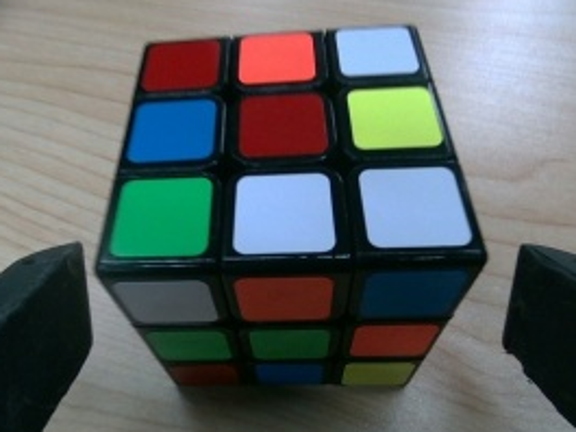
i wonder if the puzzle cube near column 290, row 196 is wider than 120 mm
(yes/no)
no
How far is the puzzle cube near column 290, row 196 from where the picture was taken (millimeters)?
around 71 mm
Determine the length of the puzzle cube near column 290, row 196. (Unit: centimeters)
around 7.6 cm
